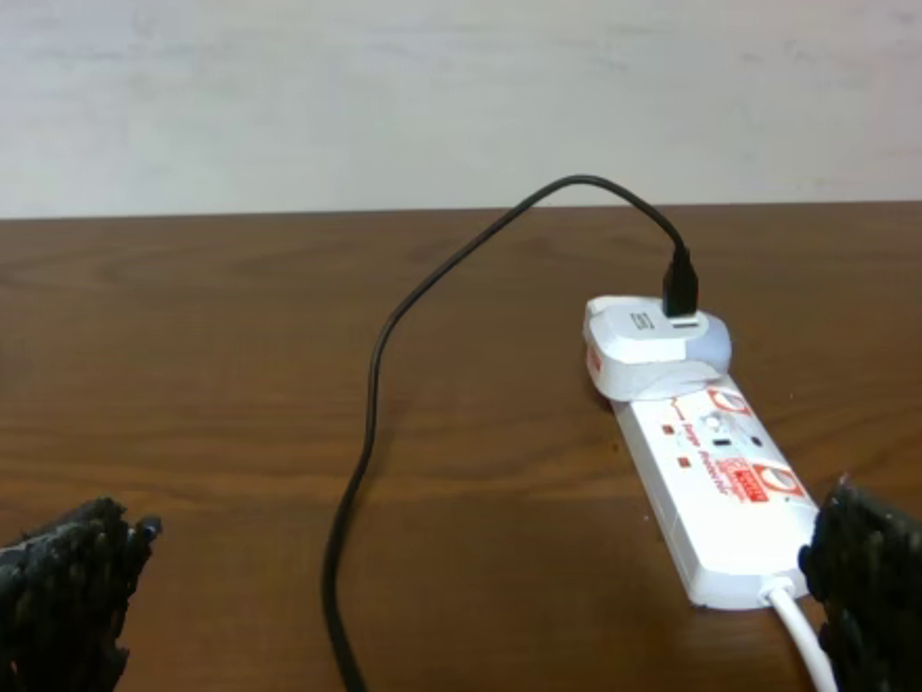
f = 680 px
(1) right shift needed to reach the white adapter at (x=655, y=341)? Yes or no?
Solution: yes
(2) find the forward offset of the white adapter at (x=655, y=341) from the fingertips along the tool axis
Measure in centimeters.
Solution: roughly 23.1 cm
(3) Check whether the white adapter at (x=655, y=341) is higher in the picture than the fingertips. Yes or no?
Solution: yes
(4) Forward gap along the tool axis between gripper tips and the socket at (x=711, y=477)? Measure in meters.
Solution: roughly 0.172 m
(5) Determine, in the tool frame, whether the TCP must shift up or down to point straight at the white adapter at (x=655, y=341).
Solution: down
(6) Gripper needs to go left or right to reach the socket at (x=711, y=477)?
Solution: right
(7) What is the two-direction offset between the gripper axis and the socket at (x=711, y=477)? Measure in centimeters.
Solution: right by 11.3 cm, down by 12.0 cm
